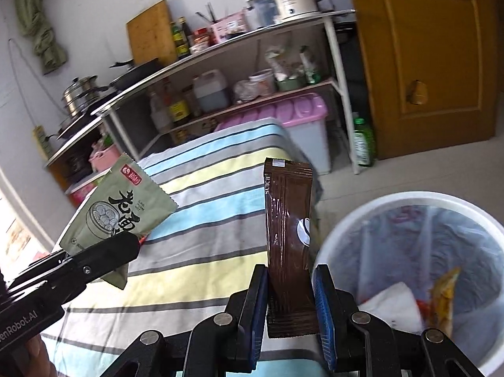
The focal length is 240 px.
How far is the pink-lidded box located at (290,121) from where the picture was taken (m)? The depth is 0.956 m.
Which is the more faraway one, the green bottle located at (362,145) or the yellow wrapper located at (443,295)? My answer is the green bottle.
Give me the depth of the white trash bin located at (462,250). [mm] Its depth is about 275 mm.
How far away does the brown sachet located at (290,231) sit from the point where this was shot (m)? Around 0.115 m.
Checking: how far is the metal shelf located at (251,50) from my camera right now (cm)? 109.1 cm from the camera.
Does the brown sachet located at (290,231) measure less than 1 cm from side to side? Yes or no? No
